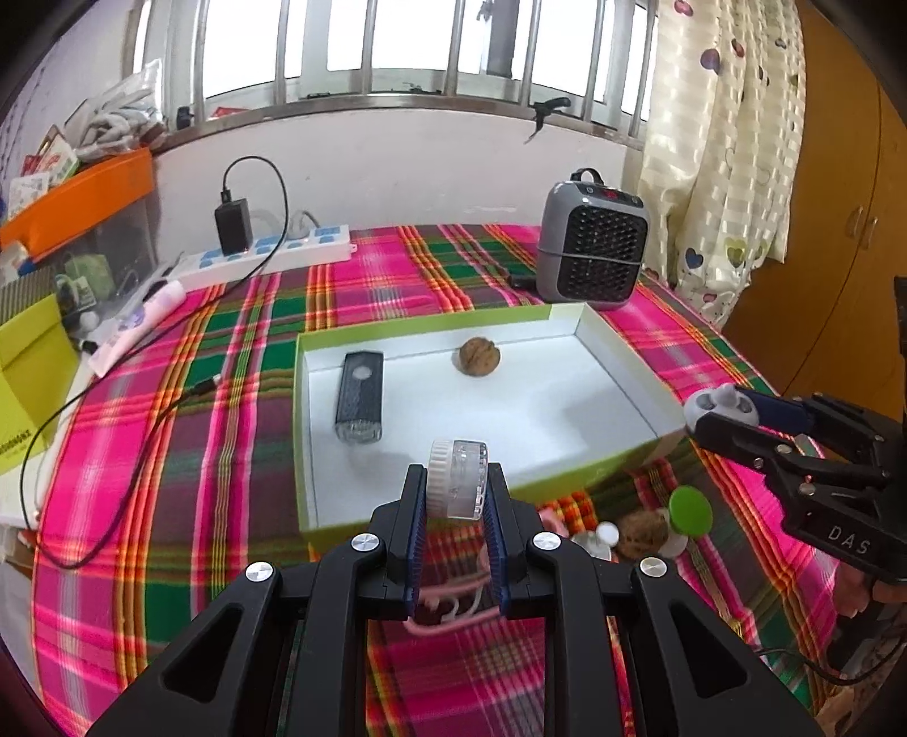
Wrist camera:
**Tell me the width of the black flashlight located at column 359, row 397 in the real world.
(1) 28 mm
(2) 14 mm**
1

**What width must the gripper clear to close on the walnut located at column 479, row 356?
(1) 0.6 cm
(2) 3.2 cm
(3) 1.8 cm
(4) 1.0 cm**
2

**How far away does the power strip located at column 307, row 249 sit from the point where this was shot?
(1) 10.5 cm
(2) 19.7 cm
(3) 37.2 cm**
3

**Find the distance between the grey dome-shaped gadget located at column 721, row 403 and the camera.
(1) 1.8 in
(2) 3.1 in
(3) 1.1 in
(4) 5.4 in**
4

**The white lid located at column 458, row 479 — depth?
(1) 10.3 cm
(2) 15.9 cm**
1

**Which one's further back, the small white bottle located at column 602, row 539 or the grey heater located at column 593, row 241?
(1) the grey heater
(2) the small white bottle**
1

